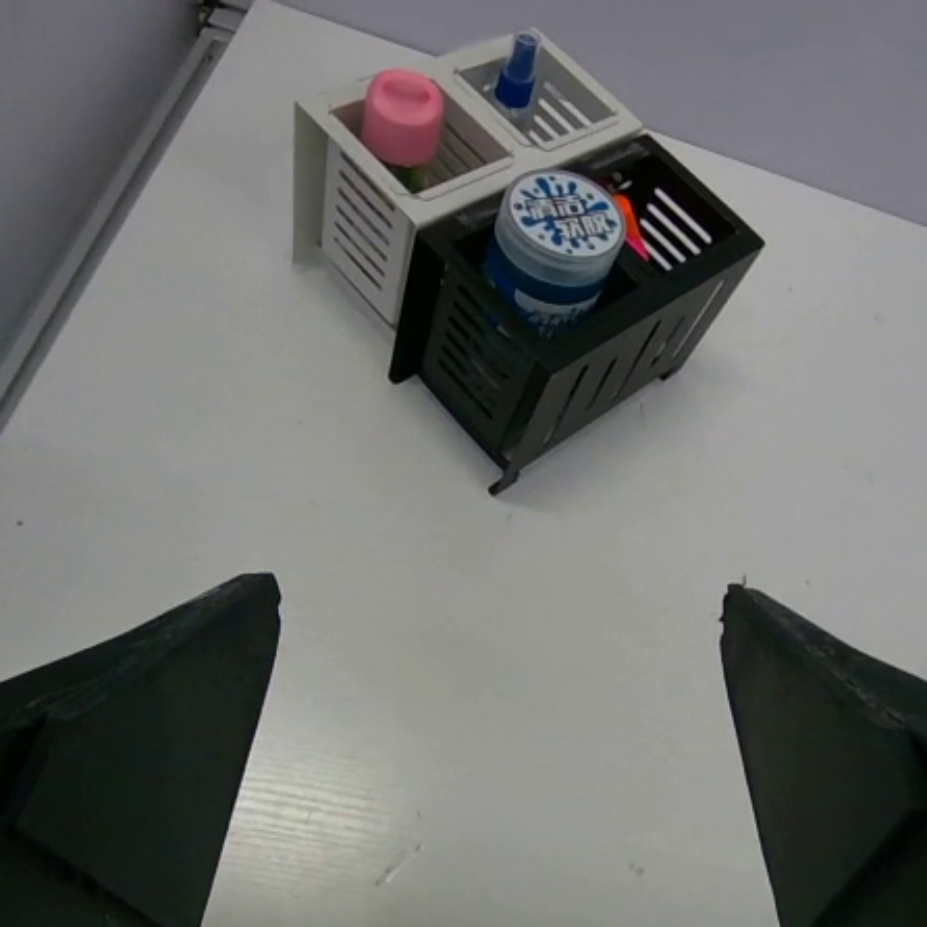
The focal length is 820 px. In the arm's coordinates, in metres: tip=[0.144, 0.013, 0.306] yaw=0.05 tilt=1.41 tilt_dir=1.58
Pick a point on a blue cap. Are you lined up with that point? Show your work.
Blue cap: pixel (516, 82)
Spot straight below the gripper: (354, 833)
Offset right in the image ~ 0.039 m
Offset up in the image ~ 0.415 m
Image right, in the arm's axes = (cos(yaw), sin(yaw)) = (cos(0.05), sin(0.05)) = (0.999, 0.050)
Image up, in the arm's axes = (-sin(yaw), cos(yaw)) = (-0.050, 0.999)
Move = offset right * image right + offset up * image up = 0.039 * (0.999, 0.050) + 0.415 * (-0.050, 0.999) = (0.018, 0.417) m
Goal = tip + move = (0.144, 0.013) + (0.018, 0.417) = (0.162, 0.430) m
Distance to move = sqrt(0.018**2 + 0.417**2) = 0.417 m
Lined up (within 0.02 m)? 0.417 >= 0.02, so no
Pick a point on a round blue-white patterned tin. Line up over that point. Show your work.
Round blue-white patterned tin: pixel (558, 240)
Spot straight below the gripper: (354, 833)
Offset right in the image ~ 0.055 m
Offset up in the image ~ 0.250 m
Image right, in the arm's axes = (cos(yaw), sin(yaw)) = (cos(0.05), sin(0.05)) = (0.999, 0.050)
Image up, in the arm's axes = (-sin(yaw), cos(yaw)) = (-0.050, 0.999)
Move = offset right * image right + offset up * image up = 0.055 * (0.999, 0.050) + 0.250 * (-0.050, 0.999) = (0.042, 0.253) m
Goal = tip + move = (0.144, 0.013) + (0.042, 0.253) = (0.186, 0.266) m
Distance to move = sqrt(0.042**2 + 0.253**2) = 0.256 m
Lined up already (within 0.02 m)? 0.256 >= 0.02, so no
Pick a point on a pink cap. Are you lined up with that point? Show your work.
Pink cap: pixel (406, 102)
Spot straight below the gripper: (354, 833)
Offset right in the image ~ -0.026 m (measured parallel to the ground, though from here the point appears right of the landing spot)
Offset up in the image ~ 0.344 m
Image right, in the arm's axes = (cos(yaw), sin(yaw)) = (cos(0.05), sin(0.05)) = (0.999, 0.050)
Image up, in the arm's axes = (-sin(yaw), cos(yaw)) = (-0.050, 0.999)
Move = offset right * image right + offset up * image up = -0.026 * (0.999, 0.050) + 0.344 * (-0.050, 0.999) = (-0.043, 0.342) m
Goal = tip + move = (0.144, 0.013) + (-0.043, 0.342) = (0.101, 0.355) m
Distance to move = sqrt((-0.043)**2 + 0.342**2) = 0.345 m
Lined up (within 0.02 m)? 0.345 >= 0.02, so no
